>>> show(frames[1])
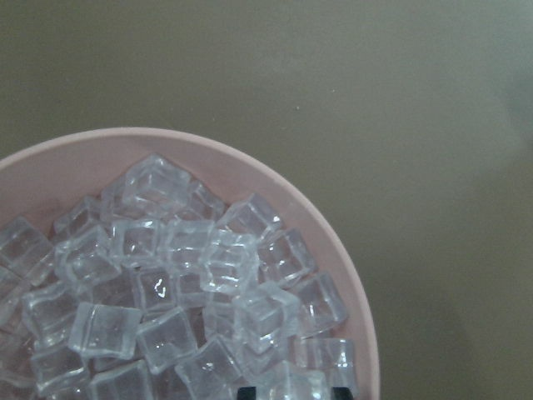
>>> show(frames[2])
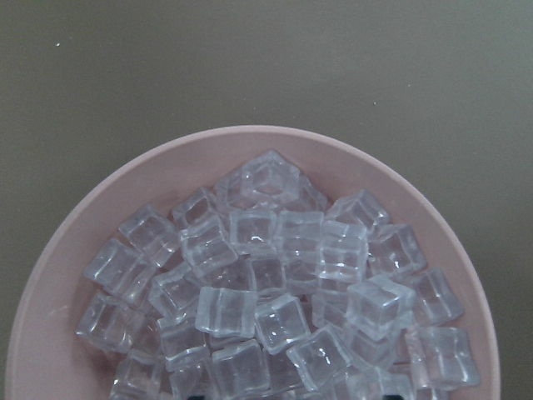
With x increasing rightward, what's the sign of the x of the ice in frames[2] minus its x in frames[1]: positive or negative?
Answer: positive
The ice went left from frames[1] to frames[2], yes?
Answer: no
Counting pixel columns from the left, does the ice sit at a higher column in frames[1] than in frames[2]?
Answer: no
